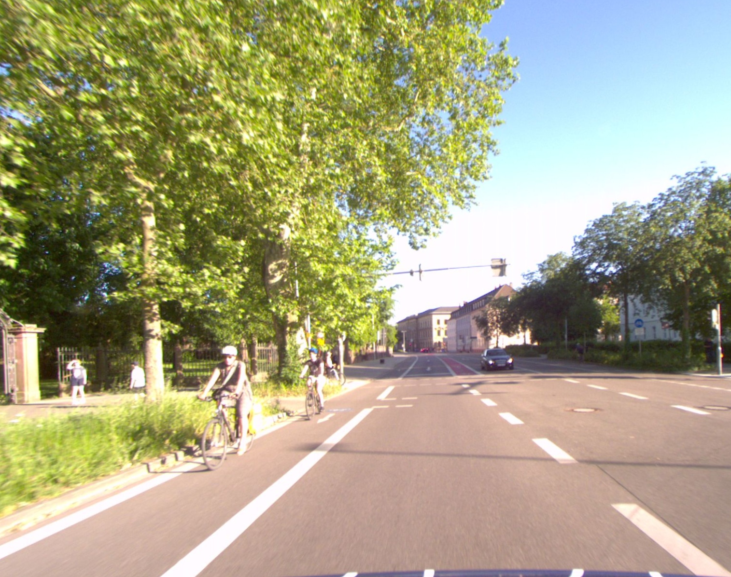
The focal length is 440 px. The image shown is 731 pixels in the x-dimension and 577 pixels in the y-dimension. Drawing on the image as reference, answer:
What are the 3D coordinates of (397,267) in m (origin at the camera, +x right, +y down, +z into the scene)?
(1.44, -0.83, 18.07)

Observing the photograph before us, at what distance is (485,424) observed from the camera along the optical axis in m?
9.04

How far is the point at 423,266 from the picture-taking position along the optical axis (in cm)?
2192

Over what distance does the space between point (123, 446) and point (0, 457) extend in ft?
4.64

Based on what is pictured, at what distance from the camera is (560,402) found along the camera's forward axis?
38.5 feet

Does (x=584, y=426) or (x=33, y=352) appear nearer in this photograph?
(x=584, y=426)

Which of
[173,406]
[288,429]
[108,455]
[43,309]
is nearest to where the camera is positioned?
[108,455]

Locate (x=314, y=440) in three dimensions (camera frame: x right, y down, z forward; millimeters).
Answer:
(-953, 2997, 8570)

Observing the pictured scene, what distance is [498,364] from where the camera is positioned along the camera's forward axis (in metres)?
26.0

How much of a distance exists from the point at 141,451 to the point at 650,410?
1043 cm

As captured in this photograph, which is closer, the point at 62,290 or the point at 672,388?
the point at 672,388

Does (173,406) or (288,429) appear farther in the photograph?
(288,429)

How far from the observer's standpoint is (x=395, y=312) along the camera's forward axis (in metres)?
74.0

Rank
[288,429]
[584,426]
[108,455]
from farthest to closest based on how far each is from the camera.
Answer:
[288,429], [584,426], [108,455]

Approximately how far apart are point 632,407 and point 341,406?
865 centimetres

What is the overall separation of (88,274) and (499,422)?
27.1 meters

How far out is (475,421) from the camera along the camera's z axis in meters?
9.36

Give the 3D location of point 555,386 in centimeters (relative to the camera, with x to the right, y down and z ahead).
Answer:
(756, 379, 1611)

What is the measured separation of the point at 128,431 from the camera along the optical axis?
7.57 metres

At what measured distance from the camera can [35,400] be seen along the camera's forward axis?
19.9 meters

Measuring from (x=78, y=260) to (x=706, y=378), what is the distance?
33.3 meters

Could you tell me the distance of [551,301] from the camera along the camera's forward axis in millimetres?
44197

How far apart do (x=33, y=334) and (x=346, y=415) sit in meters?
15.5
